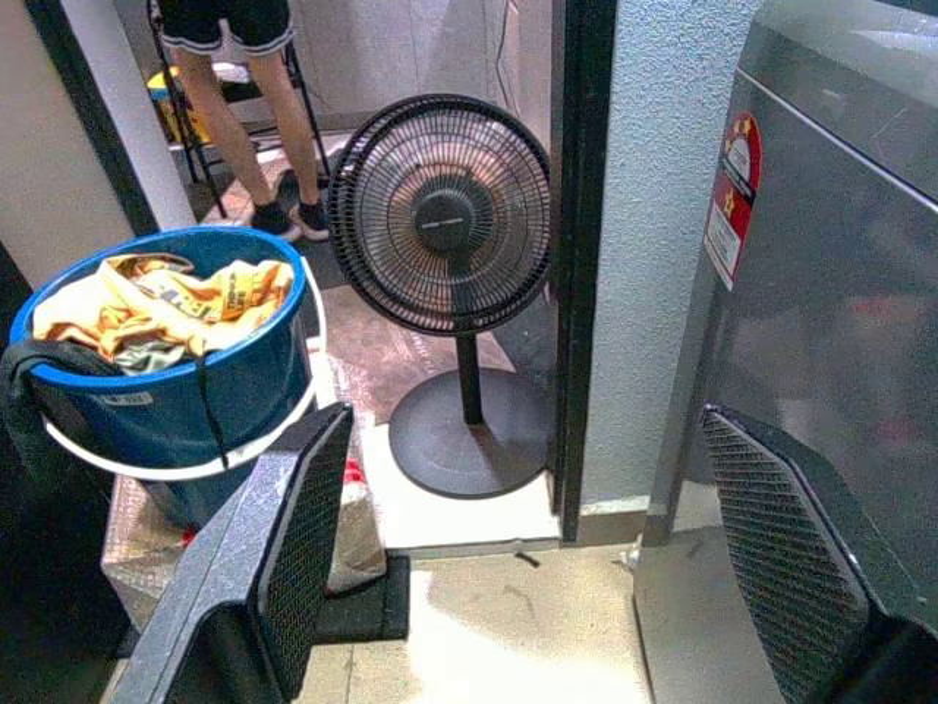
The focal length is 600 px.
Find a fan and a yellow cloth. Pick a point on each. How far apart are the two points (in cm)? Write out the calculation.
Fan: pixel (437, 189), depth ≈ 79.1 cm
Yellow cloth: pixel (141, 297), depth ≈ 66.5 cm
Gap in the image plane ≈ 35.9 cm
Depth gap = 79.1 - 66.5 = 12.6 cm
Total distance = sqrt(gap in the image plane^2 + depth gap^2) = sqrt(35.9^2 + 12.6^2) = 38.0 cm
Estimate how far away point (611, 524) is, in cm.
90.1
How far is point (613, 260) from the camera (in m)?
0.644
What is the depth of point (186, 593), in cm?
7.1
